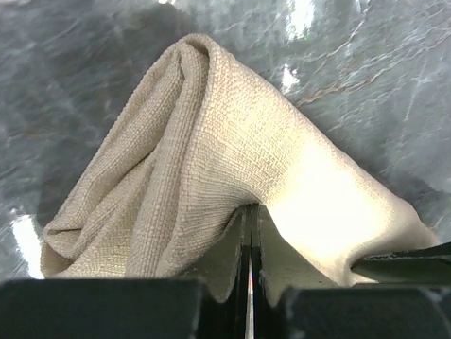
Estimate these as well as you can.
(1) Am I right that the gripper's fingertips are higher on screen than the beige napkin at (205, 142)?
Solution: No.
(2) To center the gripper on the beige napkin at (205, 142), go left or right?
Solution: Left, that's it.
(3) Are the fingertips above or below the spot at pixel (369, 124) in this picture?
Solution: The fingertips appear below the spot at pixel (369, 124) in the picture.
